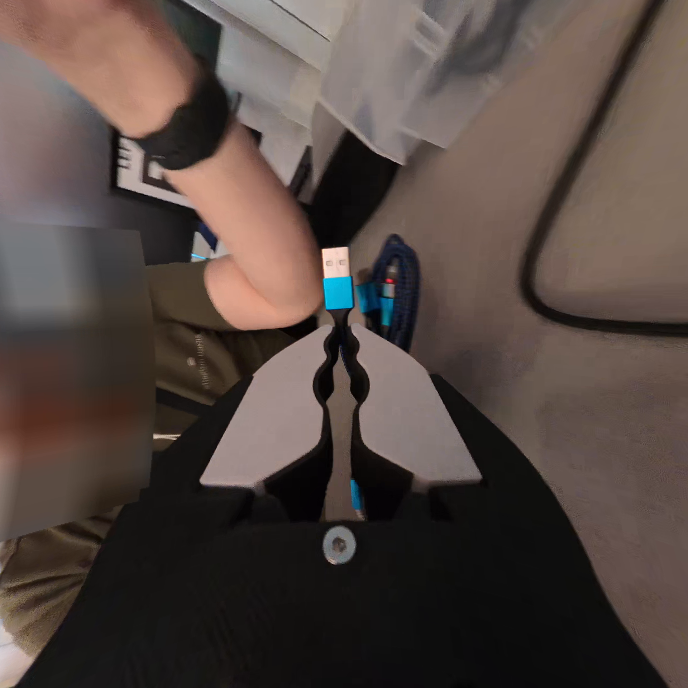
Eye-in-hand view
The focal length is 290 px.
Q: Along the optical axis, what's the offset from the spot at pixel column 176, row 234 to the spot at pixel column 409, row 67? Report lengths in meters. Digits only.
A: -1.496
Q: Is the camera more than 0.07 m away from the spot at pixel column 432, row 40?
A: yes
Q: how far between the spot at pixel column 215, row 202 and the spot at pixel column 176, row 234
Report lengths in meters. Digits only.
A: 1.761
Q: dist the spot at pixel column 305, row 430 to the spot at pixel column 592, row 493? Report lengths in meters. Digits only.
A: 0.112
